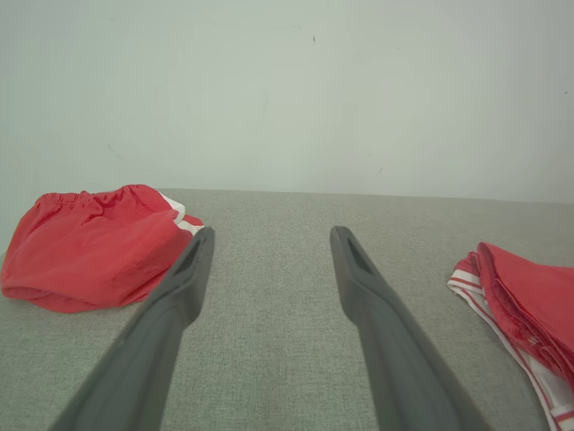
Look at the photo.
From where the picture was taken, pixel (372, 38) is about 55.5 cm away.
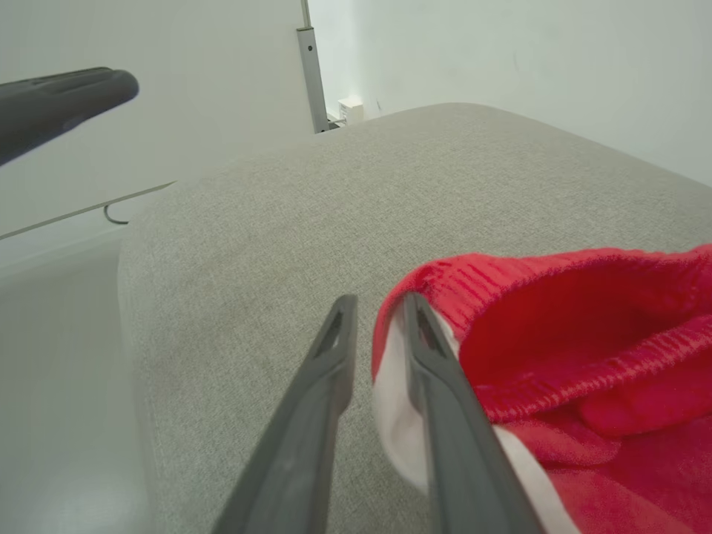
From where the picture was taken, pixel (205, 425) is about 18.4 cm away.
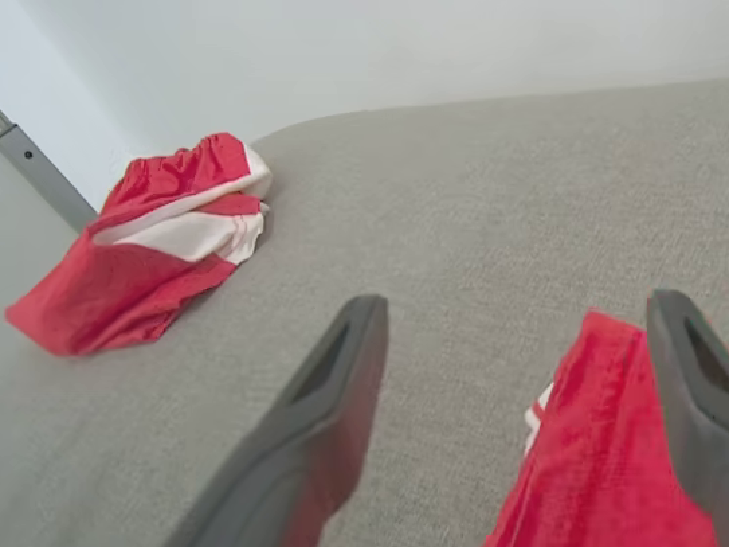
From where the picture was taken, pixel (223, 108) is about 96.8 cm away.
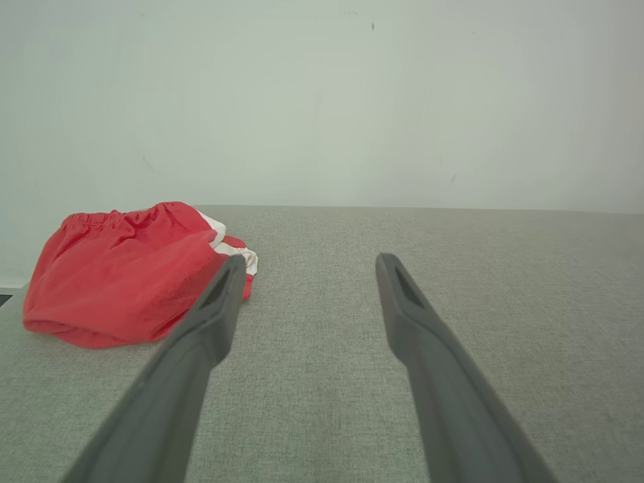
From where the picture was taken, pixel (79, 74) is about 52.0 cm away.
